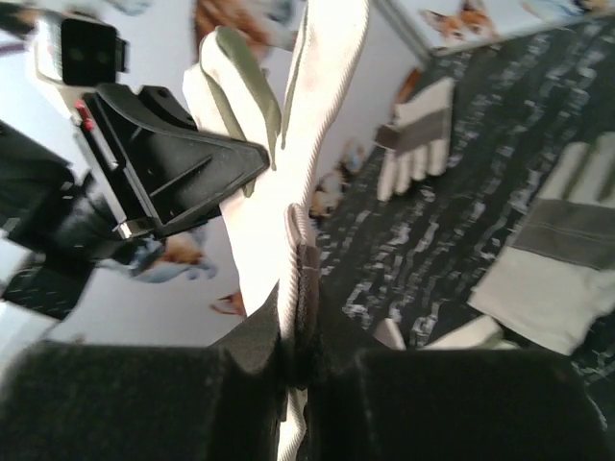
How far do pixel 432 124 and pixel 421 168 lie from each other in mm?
105

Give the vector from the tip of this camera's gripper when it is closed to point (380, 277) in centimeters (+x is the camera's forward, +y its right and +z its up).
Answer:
(45.9, 11.8, -4.9)

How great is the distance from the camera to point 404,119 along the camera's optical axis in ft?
2.495

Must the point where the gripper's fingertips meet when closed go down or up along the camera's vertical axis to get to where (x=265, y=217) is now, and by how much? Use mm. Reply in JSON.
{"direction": "up", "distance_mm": 29}

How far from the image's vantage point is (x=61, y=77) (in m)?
0.237

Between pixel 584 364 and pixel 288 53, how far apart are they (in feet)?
2.332

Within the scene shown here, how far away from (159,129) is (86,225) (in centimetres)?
10.8

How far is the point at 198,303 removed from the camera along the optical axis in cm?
81.3

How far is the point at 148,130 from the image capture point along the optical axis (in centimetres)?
23.2

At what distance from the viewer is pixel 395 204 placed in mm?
673

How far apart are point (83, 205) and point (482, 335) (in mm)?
411

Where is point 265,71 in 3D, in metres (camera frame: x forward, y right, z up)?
(0.754, -0.085, 0.328)

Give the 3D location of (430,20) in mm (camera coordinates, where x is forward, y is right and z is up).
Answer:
(802, 264, 460)

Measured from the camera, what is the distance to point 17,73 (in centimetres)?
58.6

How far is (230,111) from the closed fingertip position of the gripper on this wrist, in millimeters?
113

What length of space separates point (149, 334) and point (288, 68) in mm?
623

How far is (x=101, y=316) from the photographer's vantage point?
0.730 m

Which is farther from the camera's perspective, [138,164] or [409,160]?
[409,160]

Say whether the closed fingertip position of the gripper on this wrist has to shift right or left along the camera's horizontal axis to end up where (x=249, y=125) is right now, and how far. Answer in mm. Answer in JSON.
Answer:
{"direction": "left", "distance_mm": 30}

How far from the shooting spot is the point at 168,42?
0.666 metres

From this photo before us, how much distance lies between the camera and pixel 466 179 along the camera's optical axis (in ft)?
1.889

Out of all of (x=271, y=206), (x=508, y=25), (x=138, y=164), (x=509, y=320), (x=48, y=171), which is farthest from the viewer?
(x=508, y=25)

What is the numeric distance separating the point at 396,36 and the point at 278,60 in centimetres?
30.2

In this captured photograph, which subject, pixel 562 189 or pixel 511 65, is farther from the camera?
pixel 511 65

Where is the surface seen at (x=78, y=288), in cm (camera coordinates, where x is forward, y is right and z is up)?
(32.4, -19.9, -4.7)

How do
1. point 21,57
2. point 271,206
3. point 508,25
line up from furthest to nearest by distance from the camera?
point 508,25, point 21,57, point 271,206

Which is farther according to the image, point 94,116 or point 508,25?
point 508,25
